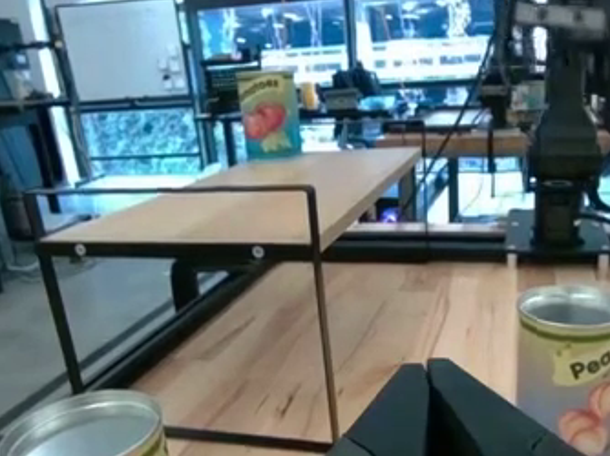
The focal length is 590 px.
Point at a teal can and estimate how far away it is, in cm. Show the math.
Location: (265, 88)
Edges: (244, 116), (299, 111)
Apparent size = √((299 - 244)² + (116 - 111)²) = 55 px
Real size ≈ 6.1 cm
Distance = focal length · real size / apparent size = 590 · 6.1 / 55 = 65.4 cm
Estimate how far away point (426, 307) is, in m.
0.631
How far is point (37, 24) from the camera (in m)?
4.391
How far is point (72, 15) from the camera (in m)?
4.478
